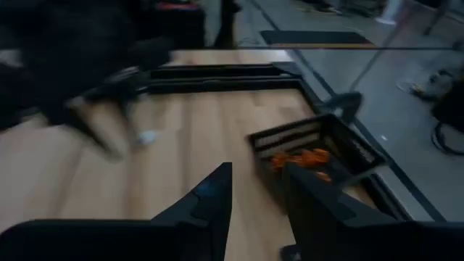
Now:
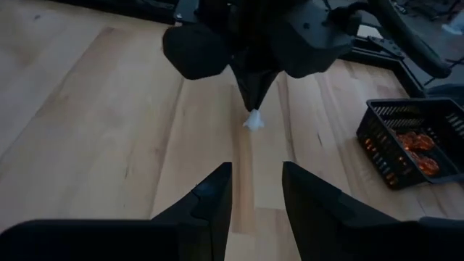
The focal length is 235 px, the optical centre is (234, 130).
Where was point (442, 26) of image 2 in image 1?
[376, 19]
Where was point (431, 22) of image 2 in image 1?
[367, 18]
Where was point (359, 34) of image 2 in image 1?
[261, 62]
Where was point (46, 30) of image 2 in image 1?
out of view
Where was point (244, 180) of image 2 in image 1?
hidden
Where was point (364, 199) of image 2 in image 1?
[257, 232]
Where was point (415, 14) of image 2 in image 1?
[350, 15]
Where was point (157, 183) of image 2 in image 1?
out of view
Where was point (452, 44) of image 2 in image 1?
[389, 34]
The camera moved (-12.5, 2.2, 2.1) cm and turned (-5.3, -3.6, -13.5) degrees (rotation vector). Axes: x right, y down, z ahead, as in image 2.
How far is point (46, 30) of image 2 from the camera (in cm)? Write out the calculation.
In image 1: out of view, so can't triangulate
Depth by eye ≈ 32.8 cm
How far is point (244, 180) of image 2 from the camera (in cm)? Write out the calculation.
In image 1: hidden, so can't triangulate
Depth by eye ≈ 24.3 cm
